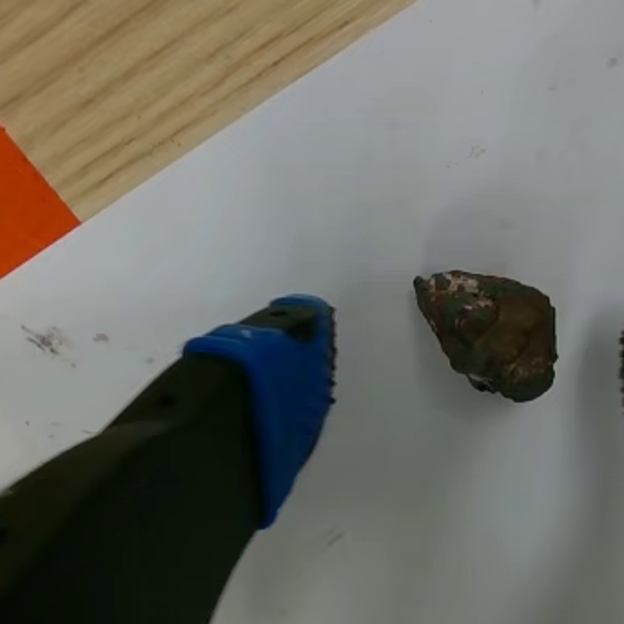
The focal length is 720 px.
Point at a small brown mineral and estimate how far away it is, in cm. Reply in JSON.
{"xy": [490, 332], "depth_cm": 11.3}
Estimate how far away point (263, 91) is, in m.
0.110
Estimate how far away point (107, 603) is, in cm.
7.7
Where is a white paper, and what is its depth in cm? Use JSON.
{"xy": [595, 120], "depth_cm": 11.9}
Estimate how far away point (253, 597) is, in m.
0.144
